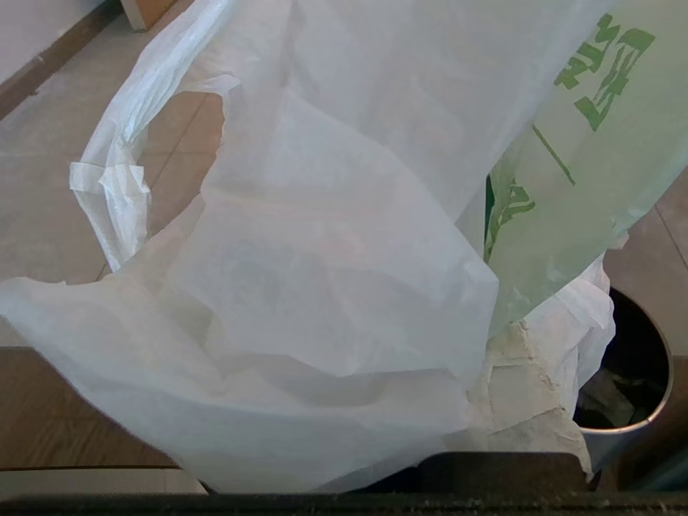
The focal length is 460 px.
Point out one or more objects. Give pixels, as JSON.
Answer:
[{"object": "steel bin", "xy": [630, 422]}]

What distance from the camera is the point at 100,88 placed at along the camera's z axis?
1.601 m

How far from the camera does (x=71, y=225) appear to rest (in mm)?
1138

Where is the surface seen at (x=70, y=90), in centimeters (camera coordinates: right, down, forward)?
(-89.6, -55.2, 161.0)

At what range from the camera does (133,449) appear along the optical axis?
751 mm

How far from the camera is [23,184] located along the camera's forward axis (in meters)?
1.268

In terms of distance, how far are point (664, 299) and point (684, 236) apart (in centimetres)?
21.7

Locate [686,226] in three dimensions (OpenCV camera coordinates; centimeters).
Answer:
(76.4, -7.1, 94.9)

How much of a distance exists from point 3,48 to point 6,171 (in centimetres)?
48.5

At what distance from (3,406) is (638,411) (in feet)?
3.155

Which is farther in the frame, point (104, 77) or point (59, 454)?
point (104, 77)

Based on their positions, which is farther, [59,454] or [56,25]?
[56,25]

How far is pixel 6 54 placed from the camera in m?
1.528

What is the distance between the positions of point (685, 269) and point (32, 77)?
196.0 centimetres

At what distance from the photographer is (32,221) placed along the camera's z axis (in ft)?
3.817

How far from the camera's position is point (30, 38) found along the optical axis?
161.6 centimetres

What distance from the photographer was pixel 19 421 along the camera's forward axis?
0.808 m
